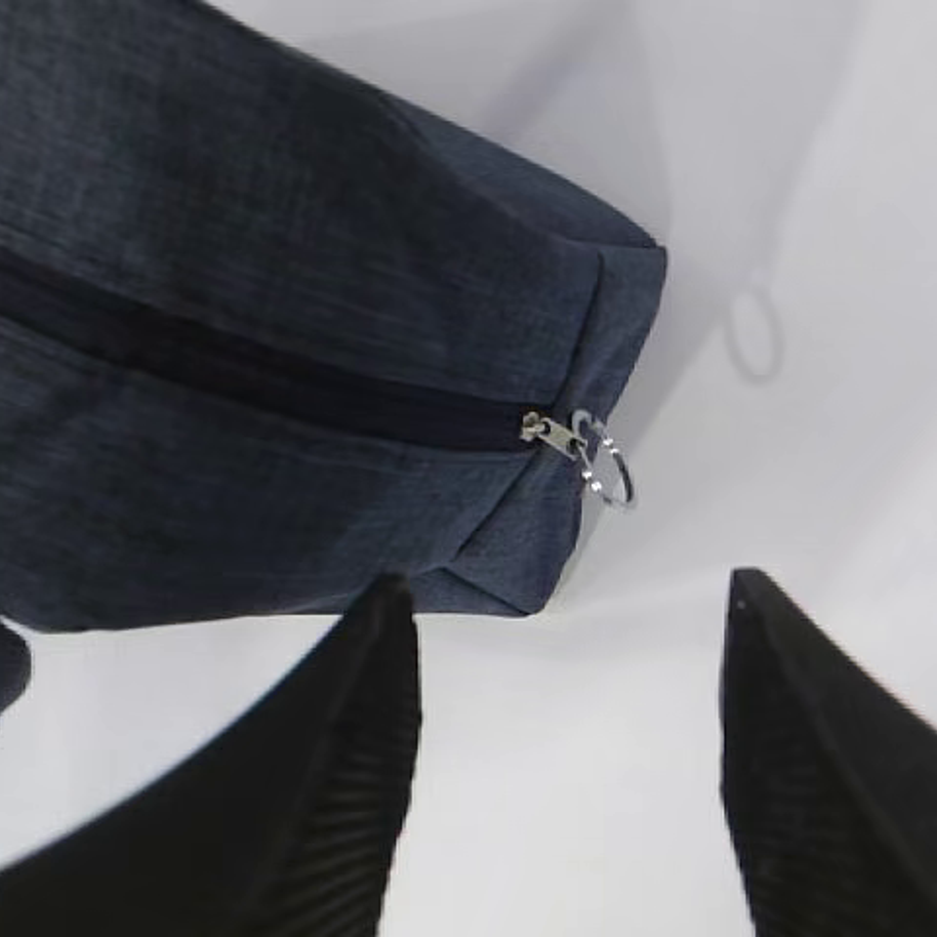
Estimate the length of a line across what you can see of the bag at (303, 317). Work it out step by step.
True size ≈ 10.7 cm
Edges: (303, 57), (303, 611)
Size in the image = 611 - 57 = 554 px
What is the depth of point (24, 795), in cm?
37.0
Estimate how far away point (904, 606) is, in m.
0.300
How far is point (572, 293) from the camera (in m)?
0.225
